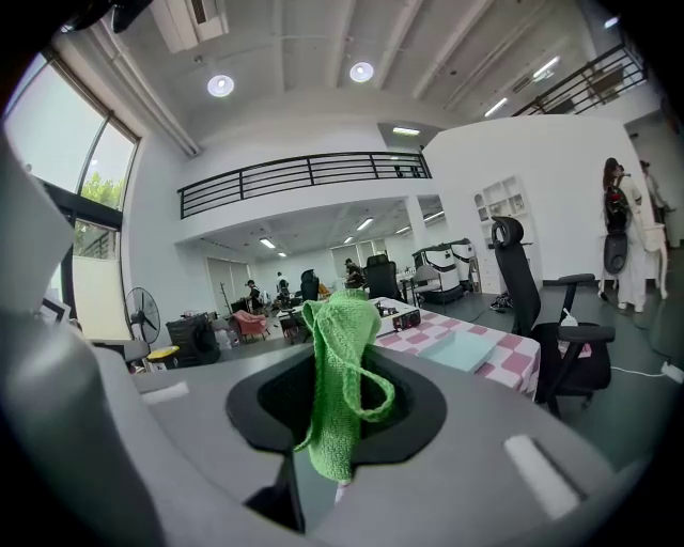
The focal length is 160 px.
Relative to the camera, is the spot at pixel (429,252) farther off than the spot at pixel (376,154)? True or false? Answer: false
Say the depth of the spot at pixel (211,275). Answer: approximately 3.82 metres
For this image, determine the depth of the spot at pixel (300,217). Answer: approximately 3.98 metres
Would the spot at pixel (313,245) be farther from the viewpoint than the spot at pixel (482,240)? True or false? Answer: true
distance camera the spot at pixel (450,187) Answer: approximately 3.06 metres
Measure the straight-line distance from the spot at pixel (313,245) to the spot at pixel (450,187). Answer: approximately 5.17 metres
